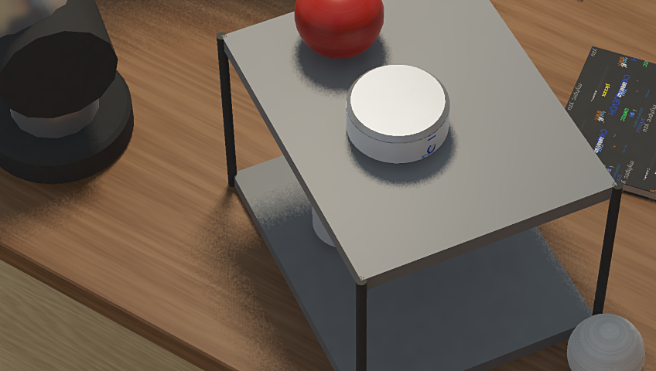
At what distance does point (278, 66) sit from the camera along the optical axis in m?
1.743

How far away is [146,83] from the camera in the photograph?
2.005m

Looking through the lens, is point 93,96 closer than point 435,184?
No

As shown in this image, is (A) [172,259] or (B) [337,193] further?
(A) [172,259]

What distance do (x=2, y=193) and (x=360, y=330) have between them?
44.3 centimetres

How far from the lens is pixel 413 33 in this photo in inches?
69.47

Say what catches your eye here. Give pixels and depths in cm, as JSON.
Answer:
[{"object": "ball", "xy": [606, 345], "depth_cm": 172.9}]

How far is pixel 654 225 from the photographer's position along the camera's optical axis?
1.888 m

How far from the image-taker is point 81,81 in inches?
72.56

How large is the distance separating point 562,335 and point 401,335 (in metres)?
0.142

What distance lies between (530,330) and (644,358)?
4.18 inches

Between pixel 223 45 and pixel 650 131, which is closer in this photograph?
pixel 223 45

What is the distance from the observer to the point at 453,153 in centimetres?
168.0

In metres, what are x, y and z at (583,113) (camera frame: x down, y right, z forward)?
(-0.069, 0.244, 1.957)

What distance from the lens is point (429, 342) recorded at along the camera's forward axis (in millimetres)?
1791

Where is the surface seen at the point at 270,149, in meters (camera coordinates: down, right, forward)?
(-0.034, -0.055, 1.950)

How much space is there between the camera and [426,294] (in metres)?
1.824

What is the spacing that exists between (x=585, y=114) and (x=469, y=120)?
285mm
